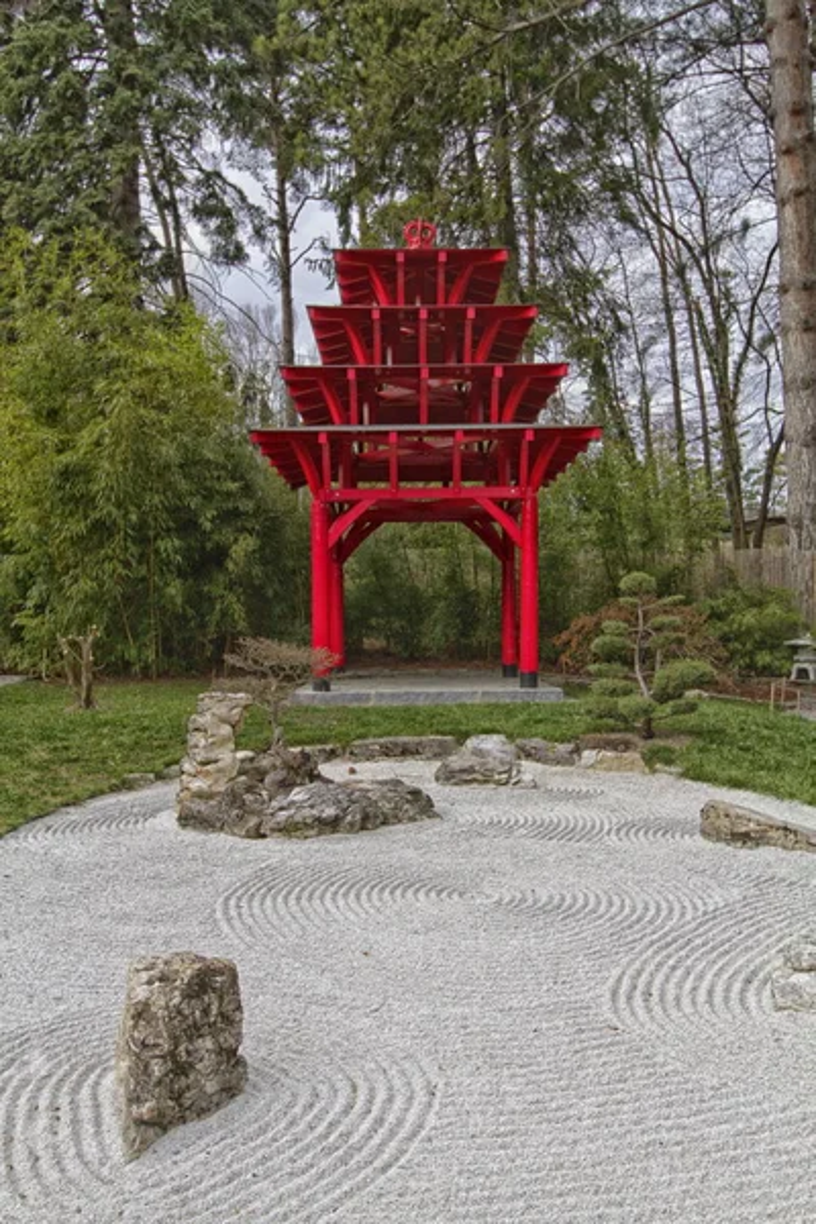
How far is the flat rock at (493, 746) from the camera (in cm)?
541.0
